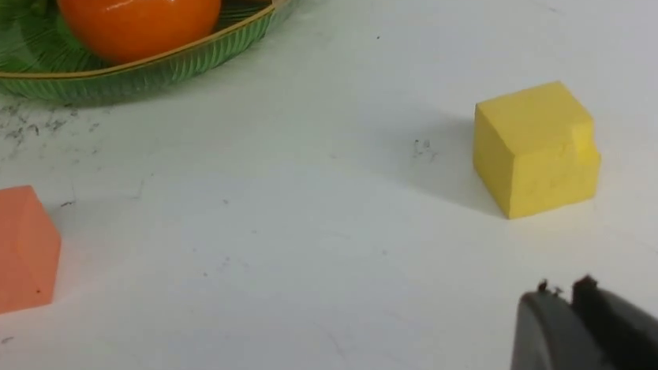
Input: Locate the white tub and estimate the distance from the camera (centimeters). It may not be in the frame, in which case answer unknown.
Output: unknown
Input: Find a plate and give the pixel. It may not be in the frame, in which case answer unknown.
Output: (0,43)
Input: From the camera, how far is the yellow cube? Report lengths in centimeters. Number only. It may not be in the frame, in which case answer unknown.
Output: 26.1
